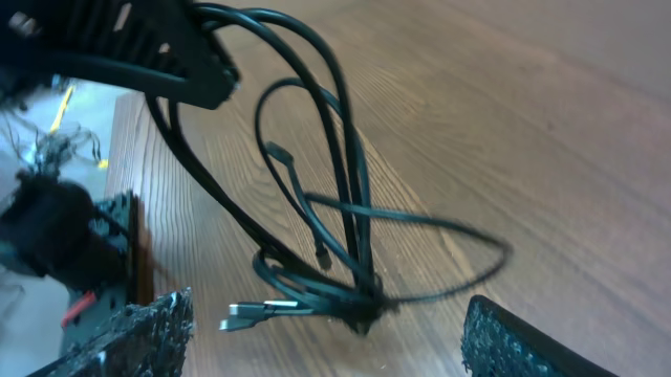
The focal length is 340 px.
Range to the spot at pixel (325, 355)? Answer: I'd say 32.8 centimeters.
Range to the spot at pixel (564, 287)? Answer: I'd say 32.8 centimeters.
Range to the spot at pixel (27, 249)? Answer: I'd say 30.9 centimeters.
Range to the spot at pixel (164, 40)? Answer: I'd say 11.7 centimeters.
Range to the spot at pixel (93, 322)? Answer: I'd say 36.8 centimeters.
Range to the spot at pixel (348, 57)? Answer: I'd say 71.4 centimeters.
